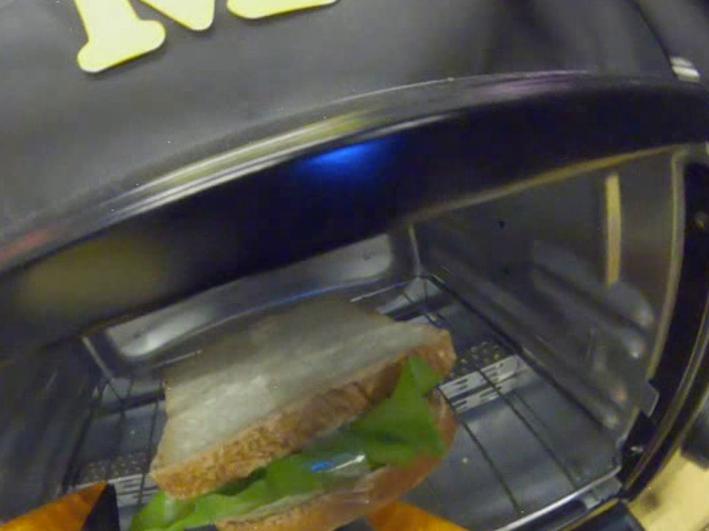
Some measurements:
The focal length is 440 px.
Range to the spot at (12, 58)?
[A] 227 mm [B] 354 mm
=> [B]
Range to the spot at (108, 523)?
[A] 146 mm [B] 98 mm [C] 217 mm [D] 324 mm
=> [B]
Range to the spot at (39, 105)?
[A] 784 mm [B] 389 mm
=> [B]
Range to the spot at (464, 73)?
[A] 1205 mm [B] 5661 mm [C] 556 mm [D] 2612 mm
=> [C]
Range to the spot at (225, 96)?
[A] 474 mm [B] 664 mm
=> [A]
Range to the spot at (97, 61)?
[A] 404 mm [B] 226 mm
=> [A]
